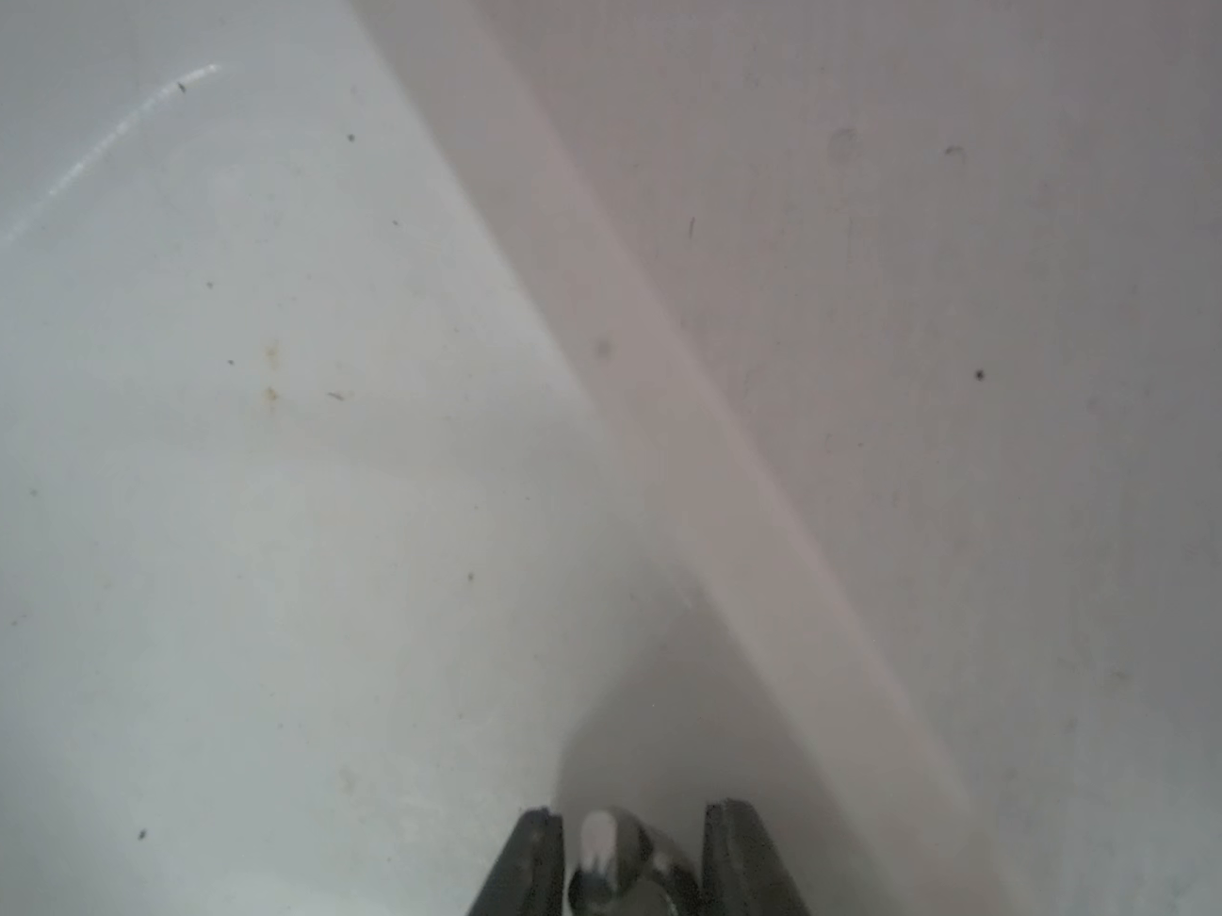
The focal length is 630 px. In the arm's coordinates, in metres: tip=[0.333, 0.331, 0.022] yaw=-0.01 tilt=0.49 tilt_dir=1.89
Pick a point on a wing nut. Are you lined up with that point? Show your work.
Wing nut: pixel (629, 901)
Where the gripper would land: (596, 823)
Gap right in the picture ≈ 0.006 m
Gap up in the picture ≈ -0.005 m
Picture right, in the arm's axes = (cos(yaw), sin(yaw)) = (cos(-0.01), sin(-0.01)) = (1.000, -0.010)
Picture up, in the arm's axes = (-sin(yaw), cos(yaw)) = (0.010, 1.000)
Move = gap right × picture right + gap up × picture up = 0.006 × (1.000, -0.010) + (-0.005) × (0.010, 1.000) = (0.006, -0.005) m
Target = tip + move = (0.333, 0.331) + (0.006, -0.005) = (0.339, 0.326) m
Length of the move = √(0.006² + (-0.005)²) = 0.008 m
Lined up (within 0.02 m)? 0.008 < 0.02, so yes
